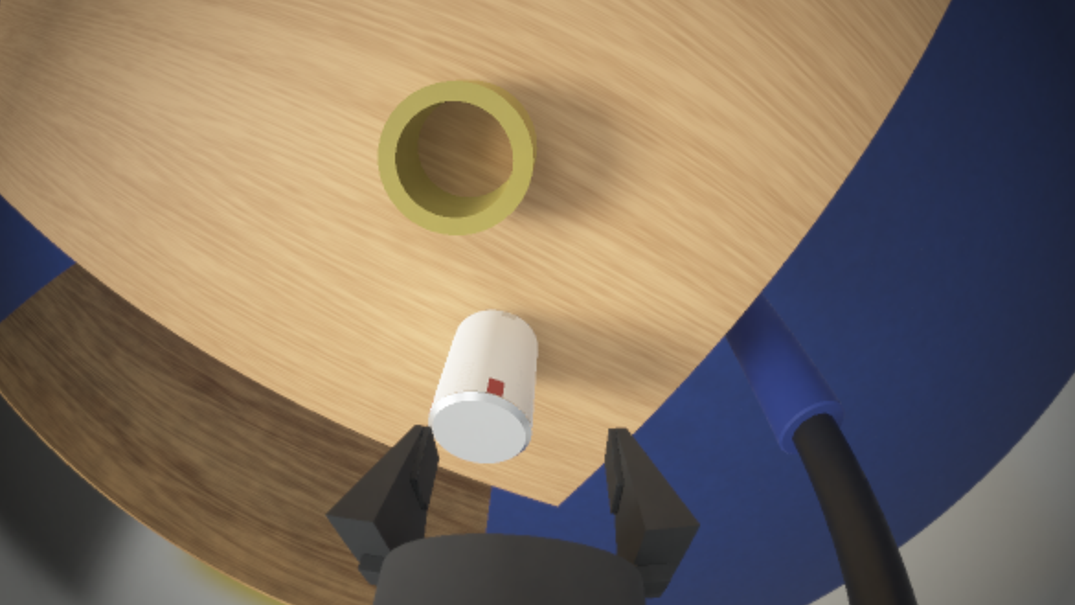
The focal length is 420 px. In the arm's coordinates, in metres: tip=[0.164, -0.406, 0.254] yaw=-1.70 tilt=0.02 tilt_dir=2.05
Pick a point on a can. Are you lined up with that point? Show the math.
Can: pixel (487, 388)
Going straight down, the gripper lands at: (540, 231)
Error right in the image: about -0.031 m
Error up in the image: about -0.070 m
Image right, in the arm's axes = (cos(yaw), sin(yaw)) = (cos(-1.70), sin(-1.70)) = (-0.129, -0.992)
Image up, in the arm's axes = (-sin(yaw), cos(yaw)) = (0.992, -0.129)
Move = error right * image right + error up * image up = -0.031 * (-0.129, -0.992) + (-0.070) * (0.992, -0.129) = (-0.065, 0.040) m
New position = tip + move = (0.164, -0.406) + (-0.065, 0.040) = (0.099, -0.366) m
Length of the move = sqrt((-0.065)^2 + 0.040^2) = 0.076 m
Lined up (within 0.02 m)? 0.076 >= 0.02, so no
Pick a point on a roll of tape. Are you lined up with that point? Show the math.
Roll of tape: pixel (414, 179)
Going straight down, the gripper lands at: (540, 231)
Error right in the image: about -0.087 m
Error up in the image: about 0.050 m
Image right, in the arm's axes = (cos(yaw), sin(yaw)) = (cos(-1.70), sin(-1.70)) = (-0.129, -0.992)
Image up, in the arm's axes = (-sin(yaw), cos(yaw)) = (0.992, -0.129)
Move = error right * image right + error up * image up = -0.087 * (-0.129, -0.992) + 0.050 * (0.992, -0.129) = (0.061, 0.080) m
New position = tip + move = (0.164, -0.406) + (0.061, 0.080) = (0.225, -0.326) m
Length of the move = sqrt(0.061^2 + 0.080^2) = 0.101 m
Lined up (within 0.02 m)? 0.101 >= 0.02, so no
